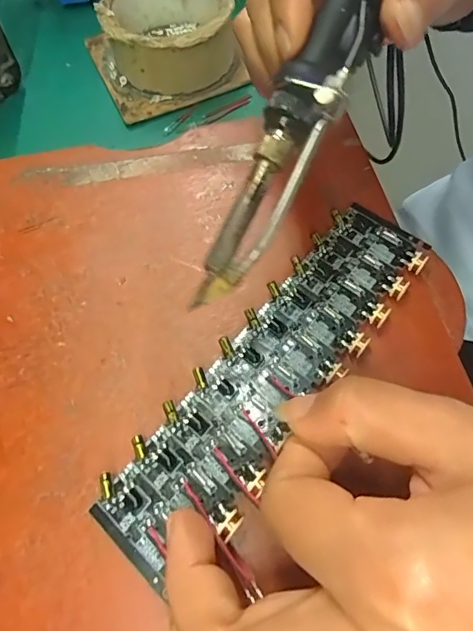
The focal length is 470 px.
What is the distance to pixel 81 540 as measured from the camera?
0.602 feet

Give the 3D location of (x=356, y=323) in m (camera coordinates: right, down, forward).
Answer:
(0.050, 0.001, 0.200)

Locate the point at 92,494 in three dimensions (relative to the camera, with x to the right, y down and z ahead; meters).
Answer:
(-0.051, 0.060, 0.188)

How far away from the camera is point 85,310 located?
8.35 inches

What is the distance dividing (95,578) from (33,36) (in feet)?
1.165

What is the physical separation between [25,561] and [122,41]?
26.1cm

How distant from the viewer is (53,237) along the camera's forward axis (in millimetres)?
226

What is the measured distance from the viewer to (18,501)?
0.188m

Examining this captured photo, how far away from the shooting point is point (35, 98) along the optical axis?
1.020 ft

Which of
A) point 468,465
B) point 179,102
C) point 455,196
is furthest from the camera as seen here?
point 455,196

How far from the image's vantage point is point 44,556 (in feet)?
0.600

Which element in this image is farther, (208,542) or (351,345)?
(351,345)

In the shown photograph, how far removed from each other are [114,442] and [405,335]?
0.123 meters

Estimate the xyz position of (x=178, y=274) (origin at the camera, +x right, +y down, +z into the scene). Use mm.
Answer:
(-26, -21, 217)

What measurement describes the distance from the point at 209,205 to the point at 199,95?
120mm

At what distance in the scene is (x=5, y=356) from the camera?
206 millimetres

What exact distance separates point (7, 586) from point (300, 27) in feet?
0.698

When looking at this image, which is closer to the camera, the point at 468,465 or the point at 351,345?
the point at 468,465

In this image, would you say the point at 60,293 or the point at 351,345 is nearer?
the point at 351,345

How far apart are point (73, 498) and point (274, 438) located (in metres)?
0.074

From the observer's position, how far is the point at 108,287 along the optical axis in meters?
0.216

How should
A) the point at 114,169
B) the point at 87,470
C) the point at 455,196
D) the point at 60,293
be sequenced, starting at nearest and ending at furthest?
the point at 87,470 → the point at 60,293 → the point at 114,169 → the point at 455,196

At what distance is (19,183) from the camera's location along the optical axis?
0.778 feet
